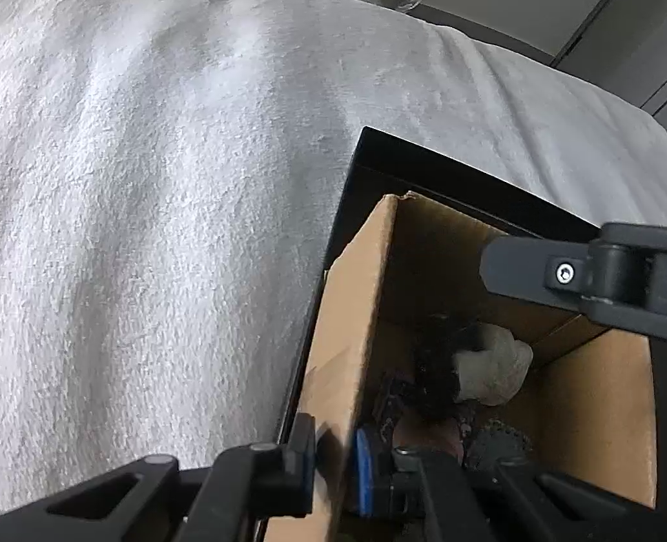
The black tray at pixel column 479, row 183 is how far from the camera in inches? Roughly 12.7 inches.
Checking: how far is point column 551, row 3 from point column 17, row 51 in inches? Roughly 59.7 inches.
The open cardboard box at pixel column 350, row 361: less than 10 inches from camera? Yes.
